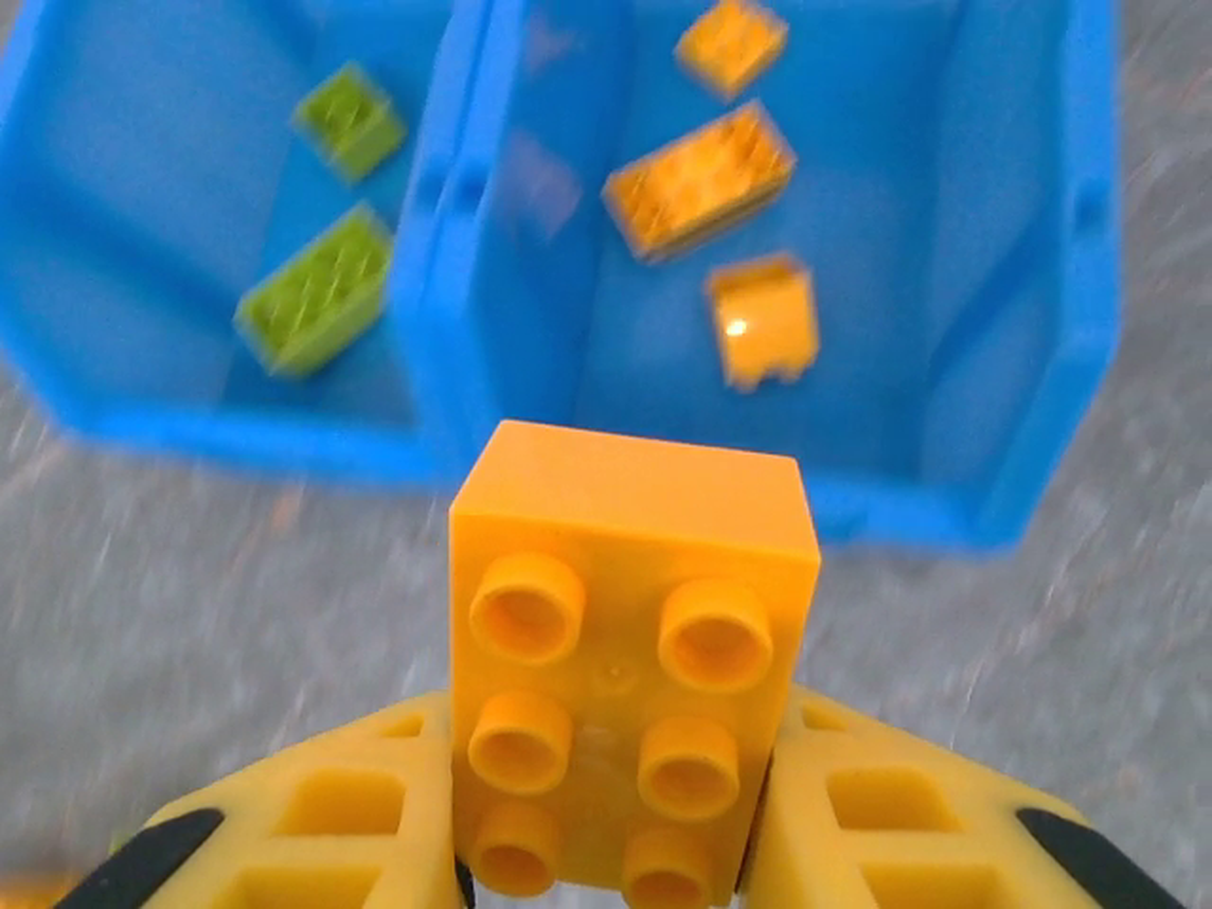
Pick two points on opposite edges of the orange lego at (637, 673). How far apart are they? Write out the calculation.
True size ≈ 3.1 cm
Edges: (451, 651), (786, 691)
Apparent size = √((786 − 451)² + (691 − 651)²) = 337 px
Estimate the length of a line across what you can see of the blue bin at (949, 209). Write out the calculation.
True size ≈ 15.1 cm
Edges: (434, 275), (1116, 275)
Apparent size = 1116 − 434 = 682 px
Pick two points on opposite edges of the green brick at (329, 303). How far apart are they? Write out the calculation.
True size ≈ 3.9 cm
Edges: (294, 258), (357, 337)
Apparent size = √((357 − 294)² + (337 − 258)²) = 101 px
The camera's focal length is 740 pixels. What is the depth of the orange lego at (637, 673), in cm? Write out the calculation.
Depth = focal length × true size / apparent size = 740 × 3.1 / 337 = 6.8 cm
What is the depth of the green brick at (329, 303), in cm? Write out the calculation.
Depth = focal length × true size / apparent size = 740 × 3.9 / 101 = 28.6 cm
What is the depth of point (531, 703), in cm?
6.9
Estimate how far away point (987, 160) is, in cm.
22.5
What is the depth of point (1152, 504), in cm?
24.4
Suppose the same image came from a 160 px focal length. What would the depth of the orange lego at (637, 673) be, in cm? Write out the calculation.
Depth = focal length × true size / apparent size = 160 × 3.1 / 337 = 1.5 cm
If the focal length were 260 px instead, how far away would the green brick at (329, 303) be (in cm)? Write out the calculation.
Depth = focal length × true size / apparent size = 260 × 3.9 / 101 = 10.0 cm
